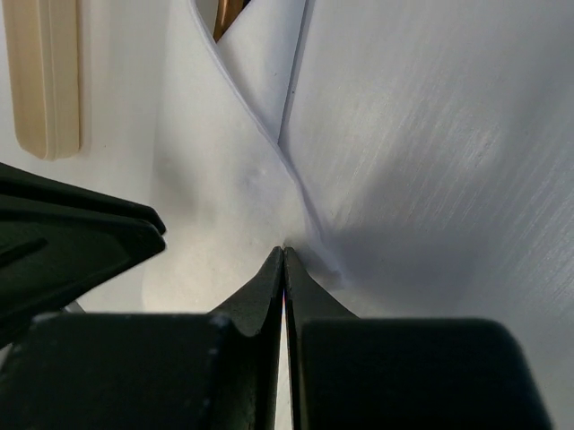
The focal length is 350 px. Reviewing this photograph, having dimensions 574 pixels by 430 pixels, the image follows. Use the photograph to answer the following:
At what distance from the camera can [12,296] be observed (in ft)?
0.373

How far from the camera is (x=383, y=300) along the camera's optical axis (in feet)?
0.430

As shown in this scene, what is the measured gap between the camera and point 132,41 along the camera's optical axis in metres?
0.183

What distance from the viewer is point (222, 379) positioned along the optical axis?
36 mm

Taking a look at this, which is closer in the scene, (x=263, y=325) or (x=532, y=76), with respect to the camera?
(x=263, y=325)

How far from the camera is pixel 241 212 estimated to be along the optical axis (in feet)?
0.524

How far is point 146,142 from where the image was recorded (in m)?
0.193

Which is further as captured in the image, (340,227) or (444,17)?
(340,227)

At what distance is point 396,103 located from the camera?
4.49 inches

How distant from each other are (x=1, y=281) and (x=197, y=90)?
4.14 inches

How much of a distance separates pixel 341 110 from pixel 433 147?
0.035 meters

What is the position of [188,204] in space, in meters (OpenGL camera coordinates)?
(-0.051, 0.005, -0.182)

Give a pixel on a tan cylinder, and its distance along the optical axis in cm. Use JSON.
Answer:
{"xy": [43, 72], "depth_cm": 19.8}

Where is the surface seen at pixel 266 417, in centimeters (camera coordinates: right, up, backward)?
(-0.5, -4.5, -7.8)

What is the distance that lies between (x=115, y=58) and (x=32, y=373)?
0.207 metres

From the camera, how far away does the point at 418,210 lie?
11.7cm

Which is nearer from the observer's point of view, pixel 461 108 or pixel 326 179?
pixel 461 108

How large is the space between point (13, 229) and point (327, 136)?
0.106 metres
